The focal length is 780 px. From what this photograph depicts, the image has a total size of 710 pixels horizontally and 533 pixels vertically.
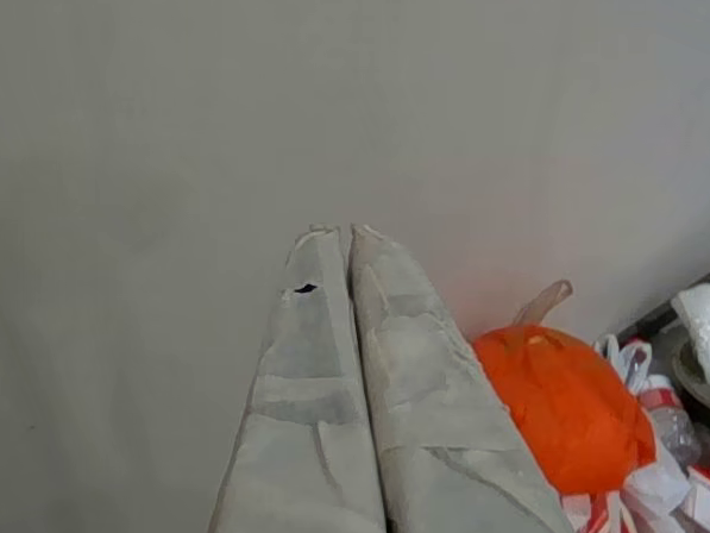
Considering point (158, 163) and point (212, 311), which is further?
point (212, 311)

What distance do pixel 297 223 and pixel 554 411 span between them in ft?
1.00

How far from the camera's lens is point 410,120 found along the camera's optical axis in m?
0.63

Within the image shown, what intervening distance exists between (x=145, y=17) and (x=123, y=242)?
0.15 m

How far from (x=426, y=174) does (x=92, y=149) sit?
1.033 ft

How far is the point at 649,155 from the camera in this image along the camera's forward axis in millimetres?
938

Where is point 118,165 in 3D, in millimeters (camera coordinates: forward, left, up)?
(476, 148, 63)

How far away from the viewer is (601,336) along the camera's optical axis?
1160 millimetres

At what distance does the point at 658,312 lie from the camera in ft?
4.08

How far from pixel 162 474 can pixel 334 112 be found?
346 mm

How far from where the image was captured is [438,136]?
0.67 metres

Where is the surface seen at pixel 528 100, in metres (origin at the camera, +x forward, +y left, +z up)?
(0.724, -0.154, 0.149)

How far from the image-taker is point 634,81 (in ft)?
2.72

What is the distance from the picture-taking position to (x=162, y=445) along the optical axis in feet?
2.11

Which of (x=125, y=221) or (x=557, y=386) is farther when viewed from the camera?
(x=557, y=386)

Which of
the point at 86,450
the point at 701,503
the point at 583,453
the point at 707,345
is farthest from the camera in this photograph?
the point at 707,345

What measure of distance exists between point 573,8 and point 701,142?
39.7 cm

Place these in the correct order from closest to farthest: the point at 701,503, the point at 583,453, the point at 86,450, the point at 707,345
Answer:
the point at 86,450 → the point at 583,453 → the point at 701,503 → the point at 707,345

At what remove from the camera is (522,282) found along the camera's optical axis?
2.970 feet

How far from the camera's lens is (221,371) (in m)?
0.65

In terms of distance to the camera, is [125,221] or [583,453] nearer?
[125,221]

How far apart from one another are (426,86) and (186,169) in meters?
0.22

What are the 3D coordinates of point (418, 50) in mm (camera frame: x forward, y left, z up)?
(598, -46, 162)
